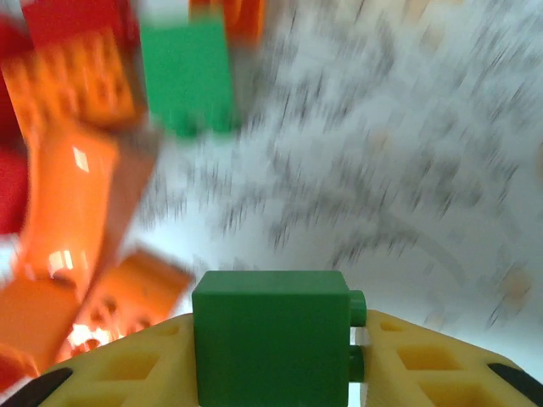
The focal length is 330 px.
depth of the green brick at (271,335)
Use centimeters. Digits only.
8.0
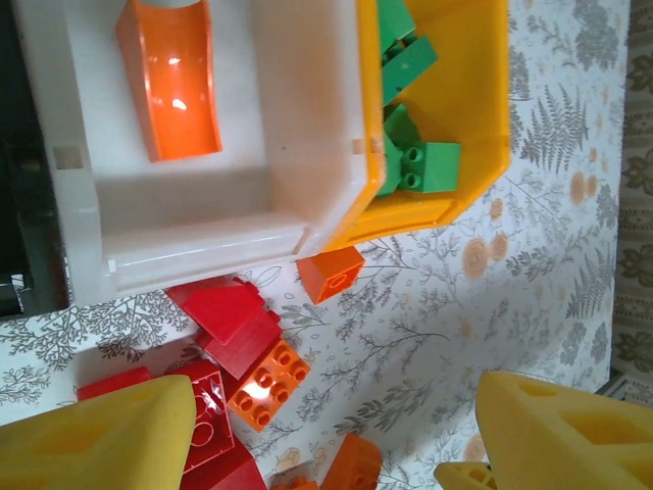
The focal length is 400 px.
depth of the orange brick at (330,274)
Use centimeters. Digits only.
23.7
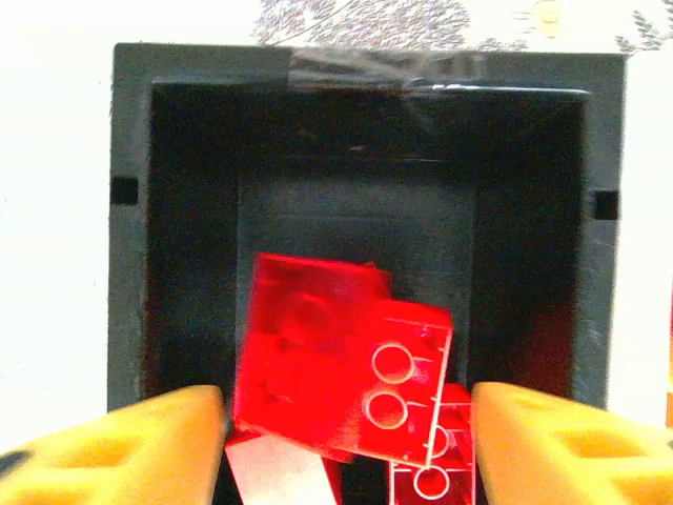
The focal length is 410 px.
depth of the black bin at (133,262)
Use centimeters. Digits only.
9.6
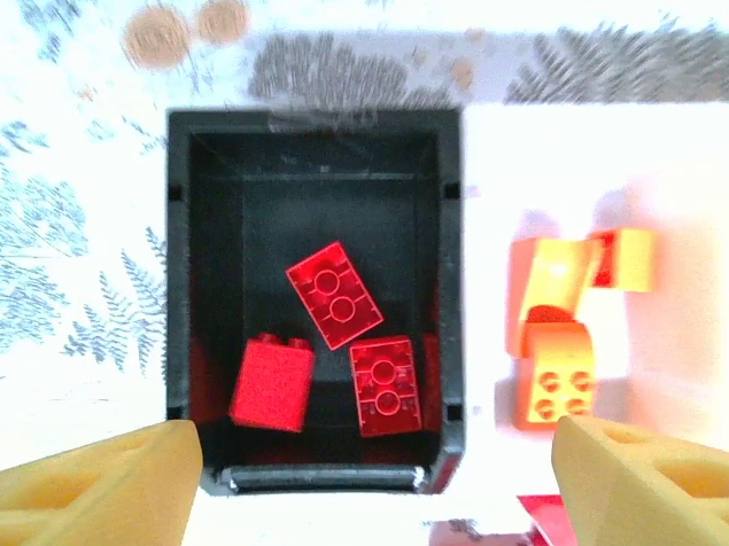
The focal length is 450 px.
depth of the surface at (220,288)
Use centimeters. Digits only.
22.0
